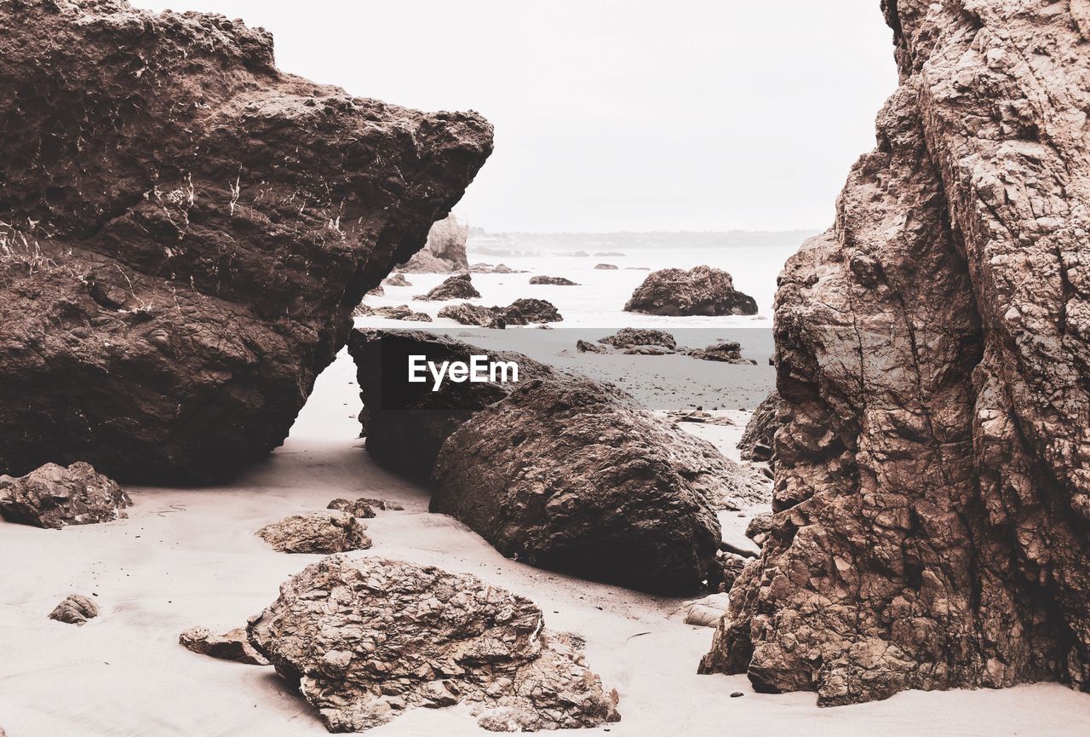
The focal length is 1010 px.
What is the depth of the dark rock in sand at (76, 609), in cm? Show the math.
Endpoints: (52, 610), (98, 614)
Physical size ≈ 19.3 cm
Apparent size = √((98 − 52)² + (614 − 610)²) = 46 px
Distance = focal length × physical size / apparent size = 1010 × 19.3 / 46 = 423.8 cm
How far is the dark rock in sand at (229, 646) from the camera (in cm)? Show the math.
Endpoints: (179, 644), (266, 658)
Physical size ≈ 34.2 cm
Apparent size = √((266 − 179)² + (658 − 644)²) = 88 px
Distance = focal length × physical size / apparent size = 1010 × 34.2 / 88 = 392.5 cm
